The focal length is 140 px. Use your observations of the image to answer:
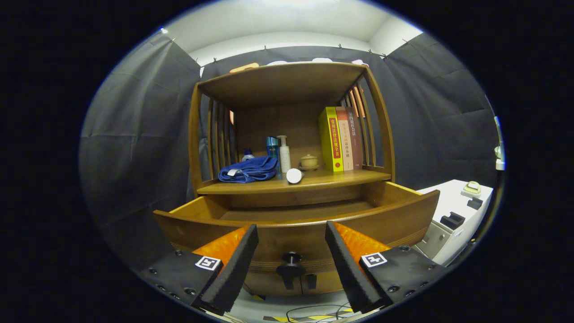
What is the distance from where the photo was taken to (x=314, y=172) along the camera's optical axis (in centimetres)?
58.7

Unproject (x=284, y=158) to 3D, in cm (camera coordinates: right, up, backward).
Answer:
(-2.9, 2.7, -68.0)

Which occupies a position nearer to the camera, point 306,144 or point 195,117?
point 195,117

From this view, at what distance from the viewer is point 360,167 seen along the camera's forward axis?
0.53 metres

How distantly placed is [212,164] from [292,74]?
0.47m

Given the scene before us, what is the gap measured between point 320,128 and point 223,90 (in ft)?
1.57

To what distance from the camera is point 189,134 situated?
36.1 centimetres

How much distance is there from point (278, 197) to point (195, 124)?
442 millimetres

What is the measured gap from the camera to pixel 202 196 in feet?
1.22

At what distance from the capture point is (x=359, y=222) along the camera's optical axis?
0.597ft

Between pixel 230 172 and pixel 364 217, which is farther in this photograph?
pixel 230 172

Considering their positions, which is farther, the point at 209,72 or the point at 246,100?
the point at 209,72

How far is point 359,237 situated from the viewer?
4.17 inches

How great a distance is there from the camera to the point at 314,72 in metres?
0.38

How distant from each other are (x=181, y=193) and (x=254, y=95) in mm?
869

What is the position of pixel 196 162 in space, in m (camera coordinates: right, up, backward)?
(-0.300, 0.003, -0.388)

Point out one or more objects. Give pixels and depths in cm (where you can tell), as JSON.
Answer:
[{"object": "crumpled blue cloth", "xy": [249, 171], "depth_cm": 49.5}, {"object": "countertop", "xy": [332, 178]}, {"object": "small lidded pot", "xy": [308, 162], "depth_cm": 64.1}, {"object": "white pump bottle", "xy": [284, 154], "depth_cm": 67.8}]

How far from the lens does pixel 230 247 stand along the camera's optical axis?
0.316ft
